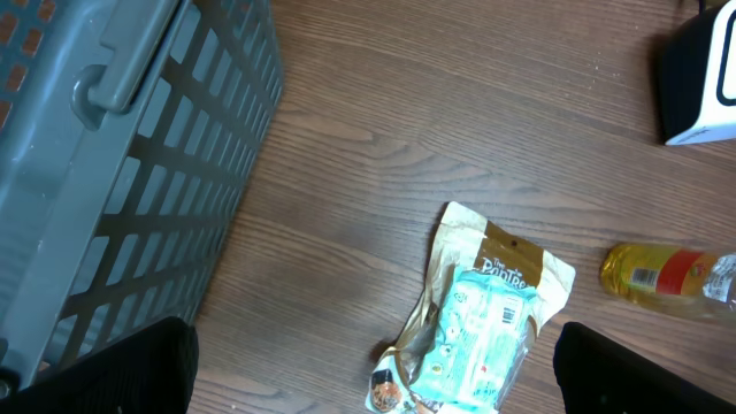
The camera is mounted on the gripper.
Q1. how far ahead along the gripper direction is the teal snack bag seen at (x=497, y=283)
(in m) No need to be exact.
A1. 0.21

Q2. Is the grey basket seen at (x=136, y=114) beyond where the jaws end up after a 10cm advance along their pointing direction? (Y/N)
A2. N

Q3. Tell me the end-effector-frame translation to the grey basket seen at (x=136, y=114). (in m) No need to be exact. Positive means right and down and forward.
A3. [-0.09, -0.04, 0.07]

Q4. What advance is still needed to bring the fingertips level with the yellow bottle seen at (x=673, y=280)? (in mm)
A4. 183

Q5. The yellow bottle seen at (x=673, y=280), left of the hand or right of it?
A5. right

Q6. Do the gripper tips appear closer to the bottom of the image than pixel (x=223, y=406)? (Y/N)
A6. N

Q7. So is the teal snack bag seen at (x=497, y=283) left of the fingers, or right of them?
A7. right

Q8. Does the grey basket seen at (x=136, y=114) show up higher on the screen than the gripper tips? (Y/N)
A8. Y

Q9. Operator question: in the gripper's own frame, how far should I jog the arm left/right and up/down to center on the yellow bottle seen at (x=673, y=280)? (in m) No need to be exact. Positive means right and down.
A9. [0.26, 0.12]

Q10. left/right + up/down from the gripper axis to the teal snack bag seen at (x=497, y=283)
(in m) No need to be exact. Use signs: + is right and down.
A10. [0.12, 0.14]

